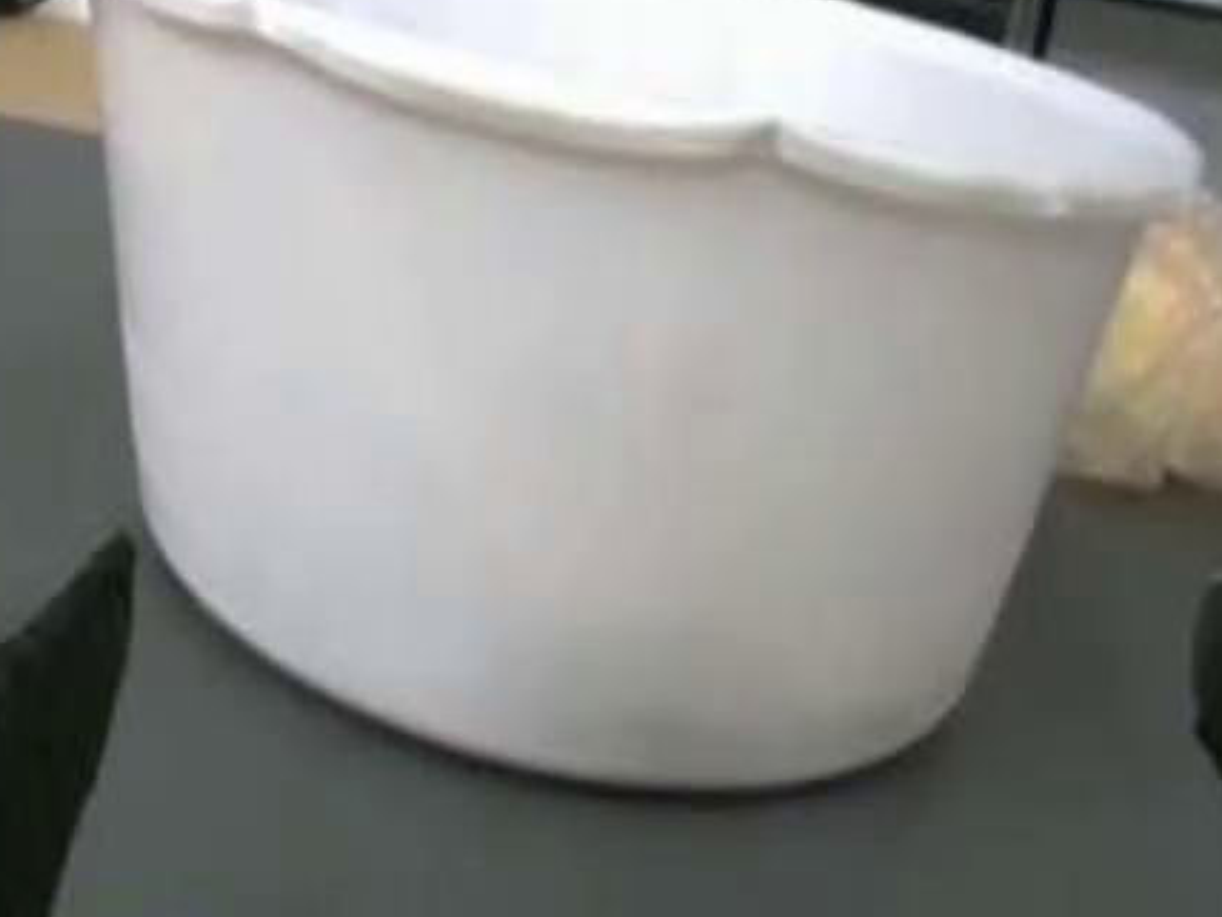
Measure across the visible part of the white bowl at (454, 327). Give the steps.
Physical size ≈ 17.3 cm
Opposite edges: (114, 246), (1050, 469)
Apparent size = √((1050 - 114)² + (469 - 246)²) = 962 px
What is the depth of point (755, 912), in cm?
24.0
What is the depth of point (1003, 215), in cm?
21.3
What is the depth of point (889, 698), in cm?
26.4
